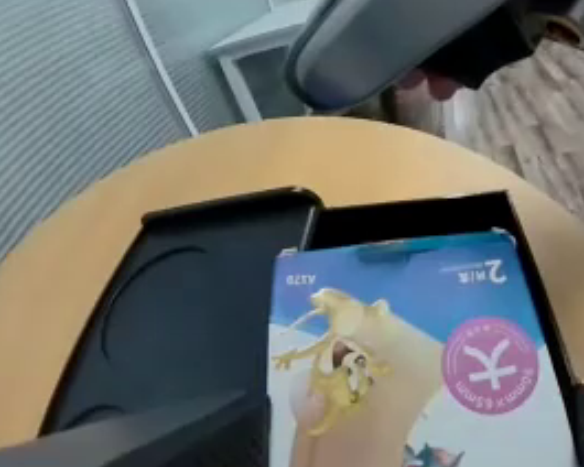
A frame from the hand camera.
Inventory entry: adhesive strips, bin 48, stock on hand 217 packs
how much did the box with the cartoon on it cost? Can't tell from the photo
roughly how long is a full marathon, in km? About 42.2 km
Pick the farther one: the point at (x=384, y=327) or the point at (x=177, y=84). the point at (x=177, y=84)
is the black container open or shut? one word Open
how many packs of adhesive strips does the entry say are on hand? The entry lists 217 packs on hand.
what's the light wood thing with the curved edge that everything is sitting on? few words A round table
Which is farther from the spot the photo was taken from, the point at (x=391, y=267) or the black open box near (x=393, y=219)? the black open box near (x=393, y=219)
